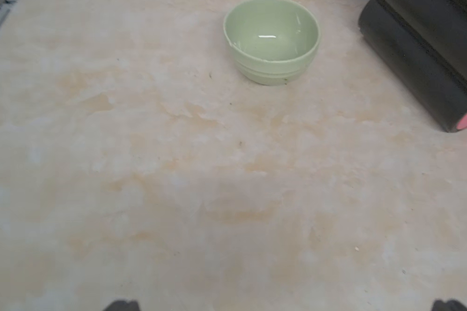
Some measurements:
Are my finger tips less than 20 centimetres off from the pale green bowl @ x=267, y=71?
No.
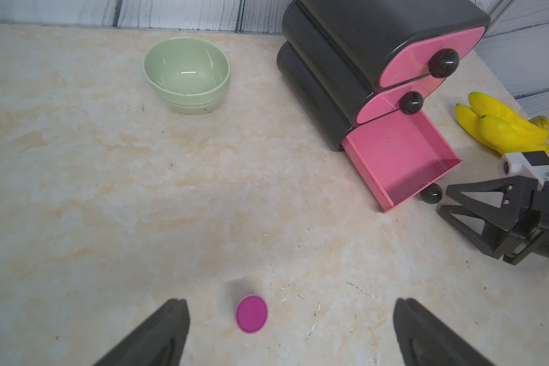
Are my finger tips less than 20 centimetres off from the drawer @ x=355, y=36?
No.
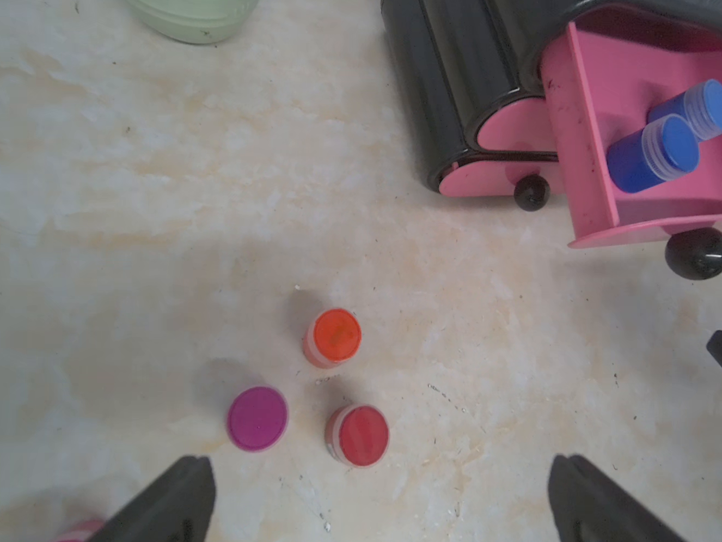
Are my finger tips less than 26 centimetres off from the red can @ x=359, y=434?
Yes.
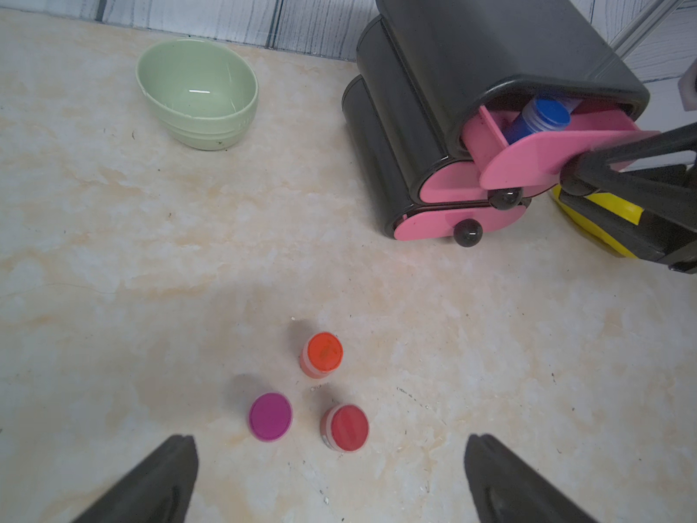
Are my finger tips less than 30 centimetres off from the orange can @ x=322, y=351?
Yes.
